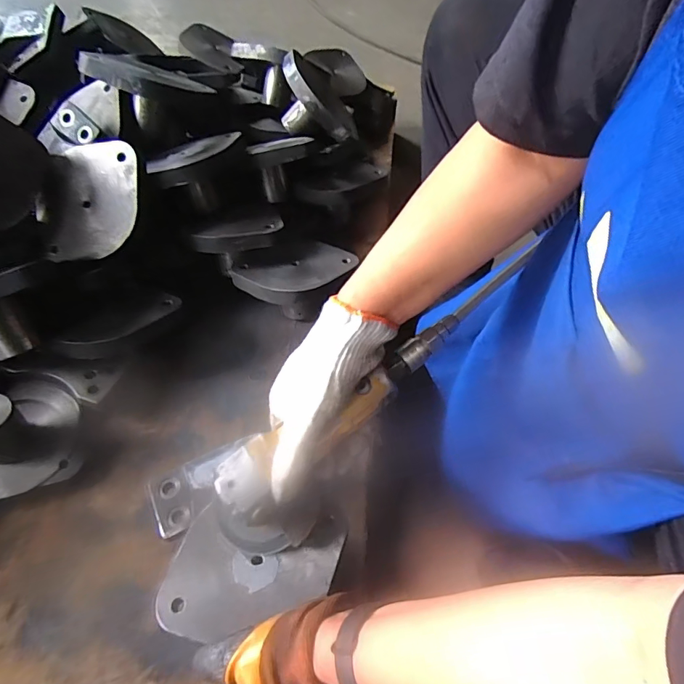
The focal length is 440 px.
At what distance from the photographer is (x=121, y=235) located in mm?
534

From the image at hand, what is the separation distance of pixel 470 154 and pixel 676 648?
0.299m

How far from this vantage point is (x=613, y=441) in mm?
343

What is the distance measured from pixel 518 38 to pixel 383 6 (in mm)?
1550

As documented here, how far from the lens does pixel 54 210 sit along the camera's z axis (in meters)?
0.549

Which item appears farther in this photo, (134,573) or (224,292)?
(224,292)

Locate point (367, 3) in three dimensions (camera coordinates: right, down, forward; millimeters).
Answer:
(86, -1127, 1461)

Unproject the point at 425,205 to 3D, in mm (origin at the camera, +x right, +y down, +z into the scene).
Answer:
(63, -102, 329)

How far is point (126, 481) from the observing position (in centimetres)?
50.1

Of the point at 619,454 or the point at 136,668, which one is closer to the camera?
the point at 619,454

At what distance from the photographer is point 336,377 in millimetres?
331

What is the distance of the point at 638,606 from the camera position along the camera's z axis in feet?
0.645

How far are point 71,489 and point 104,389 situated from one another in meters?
0.114

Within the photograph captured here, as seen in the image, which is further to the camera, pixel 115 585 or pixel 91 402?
pixel 91 402

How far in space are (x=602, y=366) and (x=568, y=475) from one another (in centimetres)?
10.4

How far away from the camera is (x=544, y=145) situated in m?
0.284

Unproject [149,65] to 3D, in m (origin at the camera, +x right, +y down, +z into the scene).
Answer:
(-0.275, -0.396, 0.629)

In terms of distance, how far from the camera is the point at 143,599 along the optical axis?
1.413ft

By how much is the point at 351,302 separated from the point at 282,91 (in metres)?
0.613

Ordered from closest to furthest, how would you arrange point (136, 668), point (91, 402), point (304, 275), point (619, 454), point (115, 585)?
1. point (619, 454)
2. point (136, 668)
3. point (115, 585)
4. point (91, 402)
5. point (304, 275)

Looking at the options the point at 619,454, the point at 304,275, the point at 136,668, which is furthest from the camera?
the point at 304,275

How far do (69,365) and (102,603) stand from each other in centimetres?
27.1

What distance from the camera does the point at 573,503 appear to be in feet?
1.219
